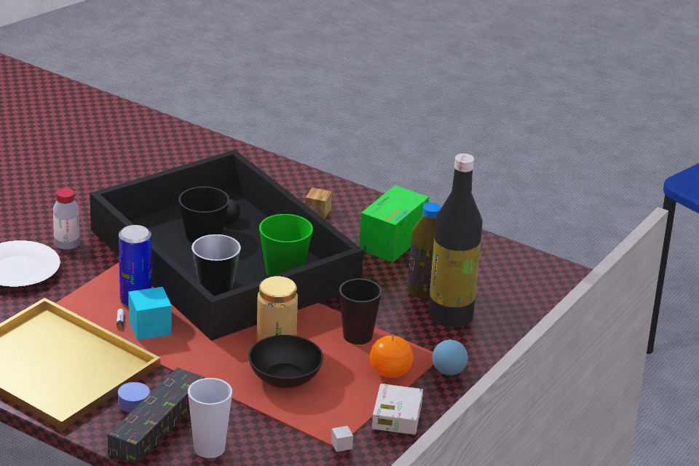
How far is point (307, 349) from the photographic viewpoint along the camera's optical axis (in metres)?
3.072

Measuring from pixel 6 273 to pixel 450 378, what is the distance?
782 millimetres

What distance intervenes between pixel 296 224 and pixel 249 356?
1.148 feet

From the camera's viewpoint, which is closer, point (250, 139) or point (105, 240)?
point (105, 240)

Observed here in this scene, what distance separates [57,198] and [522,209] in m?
2.048

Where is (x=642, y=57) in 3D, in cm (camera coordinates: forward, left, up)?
(591.6, -89.9, 53.7)

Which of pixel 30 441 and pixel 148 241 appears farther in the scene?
pixel 30 441

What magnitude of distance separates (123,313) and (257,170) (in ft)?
1.397

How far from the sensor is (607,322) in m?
3.158

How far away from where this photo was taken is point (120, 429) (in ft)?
9.392

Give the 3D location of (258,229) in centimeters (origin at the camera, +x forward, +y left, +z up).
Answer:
(341.8, 16.1, 0.6)

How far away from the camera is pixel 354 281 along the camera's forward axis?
313.6 cm

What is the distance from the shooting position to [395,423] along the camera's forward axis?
115.55 inches

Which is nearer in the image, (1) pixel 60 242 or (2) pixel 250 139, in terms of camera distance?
(1) pixel 60 242

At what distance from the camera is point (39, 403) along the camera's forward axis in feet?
9.731

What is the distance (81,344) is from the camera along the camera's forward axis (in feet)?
10.175

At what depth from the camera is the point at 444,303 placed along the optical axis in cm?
317.5
